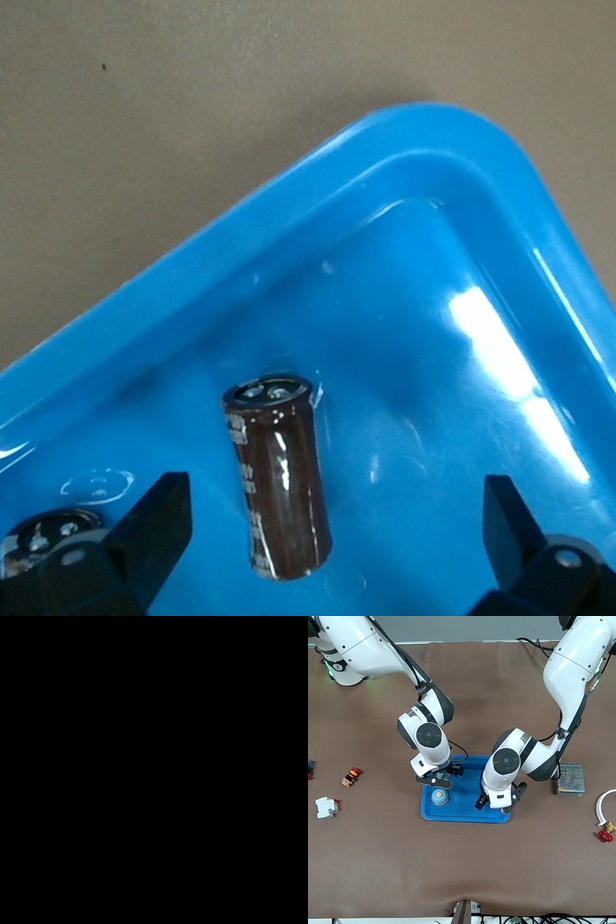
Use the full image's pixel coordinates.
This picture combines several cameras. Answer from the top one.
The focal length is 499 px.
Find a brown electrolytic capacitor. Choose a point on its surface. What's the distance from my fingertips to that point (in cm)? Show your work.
Where the fingertips would meet: at (337, 501), depth ≈ 16.4 cm
Brown electrolytic capacitor: at (276, 478), depth ≈ 15.3 cm
Forward = object depth − fingertip depth = 15.3 − 16.4 = -1.1 cm
Right of the fingertips ≈ -1.8 cm
Down from the fingertips ≈ -1.1 cm
Distance = √(forward² + right² + down²) = √((-1.1)² + (-1.8)² + (-1.1)²) = 2.4 cm
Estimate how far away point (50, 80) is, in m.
0.156
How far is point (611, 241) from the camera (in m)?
0.170
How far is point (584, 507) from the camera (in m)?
0.191
